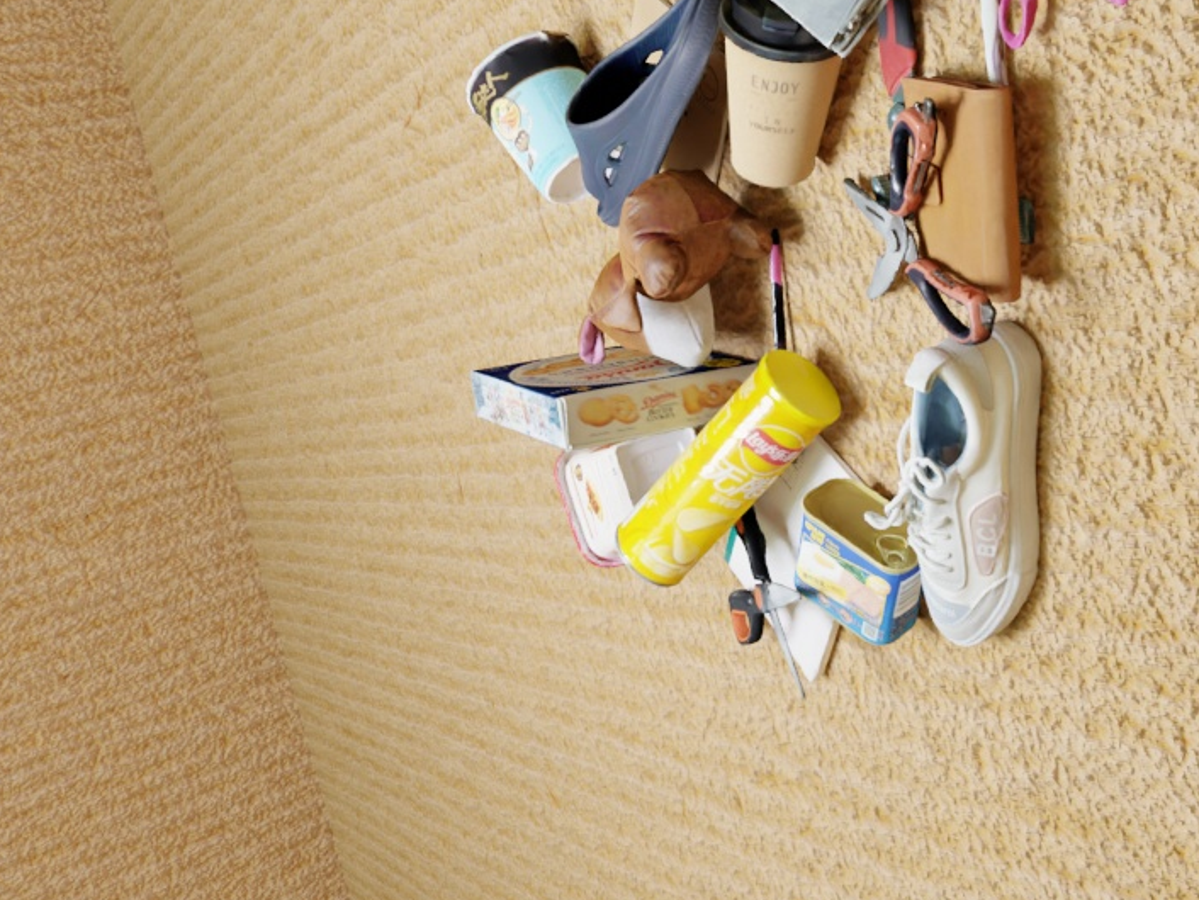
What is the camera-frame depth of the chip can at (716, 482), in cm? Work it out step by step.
Opposite edges: (820, 370), (629, 567)
Physical span across the line of sight ~ 21.2 cm
Apparent span = sqrt((820 - 629)**2 + (567 - 370)**2) = 274 px
Focal length ~ 1560 px
Distance from the camera = focal length * physical span / apparent span = 1560 * 21.2 / 274 = 120.7 cm
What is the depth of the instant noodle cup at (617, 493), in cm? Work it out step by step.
Opposite edges: (621, 441), (621, 566)
Physical span across the line of sight ~ 10.8 cm
Apparent span = 566 - 441 = 125 px
Distance from the camera = focal length * physical span / apparent span = 1560 * 10.8 / 125 = 134.8 cm
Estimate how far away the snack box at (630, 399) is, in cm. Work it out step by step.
Opposite edges: (473, 399), (755, 368)
Physical span across the line of sight ~ 23.2 cm
Apparent span = sqrt((755 - 473)**2 + (399 - 368)**2) = 284 px
Distance from the camera = focal length * physical span / apparent span = 1560 * 23.2 / 284 = 127.4 cm
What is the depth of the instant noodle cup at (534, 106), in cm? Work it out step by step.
Opposite edges: (547, 31), (547, 201)
Physical span across the line of sight ~ 14.6 cm
Apparent span = 201 - 31 = 170 px
Distance from the camera = focal length * physical span / apparent span = 1560 * 14.6 / 170 = 134.0 cm
